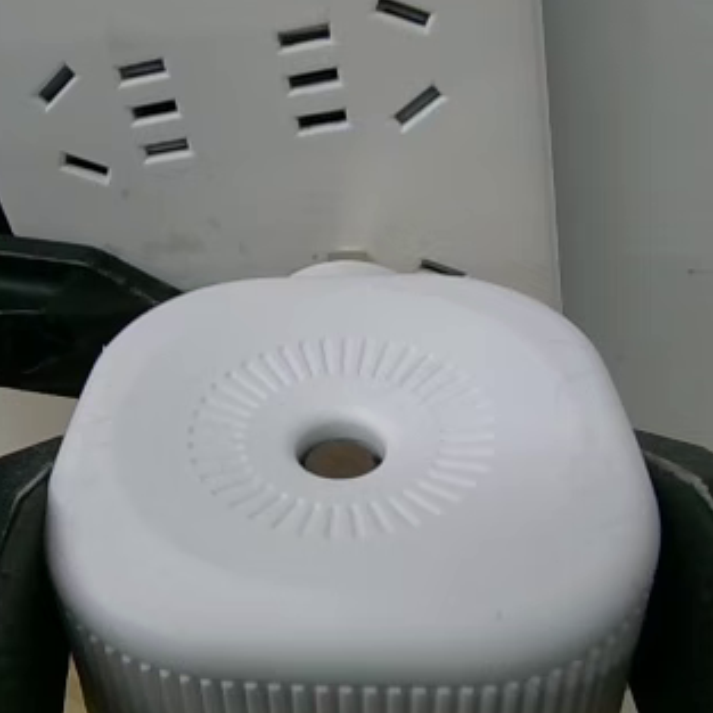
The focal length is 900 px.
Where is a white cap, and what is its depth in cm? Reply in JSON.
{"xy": [356, 682], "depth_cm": 6.7}
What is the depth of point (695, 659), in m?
0.075
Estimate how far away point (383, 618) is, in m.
0.067
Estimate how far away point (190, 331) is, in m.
0.101
